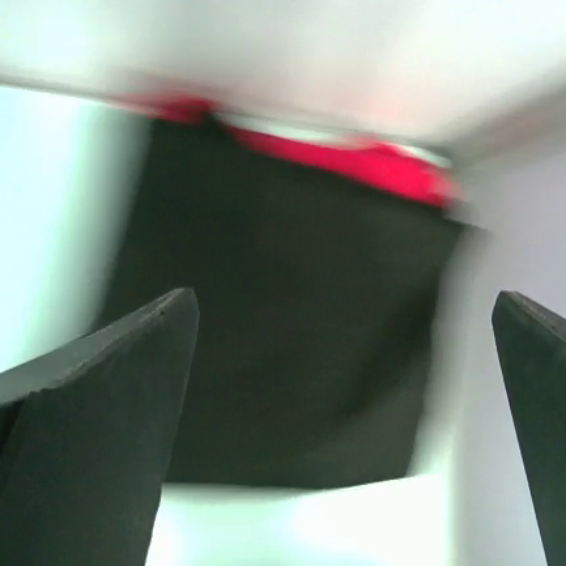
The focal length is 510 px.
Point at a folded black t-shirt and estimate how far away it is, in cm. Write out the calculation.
Pixel: (285, 313)
Edges: (108, 279), (434, 322)
Span in pixels = √((434 − 108)² + (322 − 279)²) = 329 px
Actual span ≈ 26.1 cm
Distance = focal length × actual span ÷ span in pixels = 510 × 26.1 ÷ 329 = 40.5 cm
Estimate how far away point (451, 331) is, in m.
0.438
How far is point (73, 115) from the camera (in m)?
0.348
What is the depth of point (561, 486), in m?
0.102
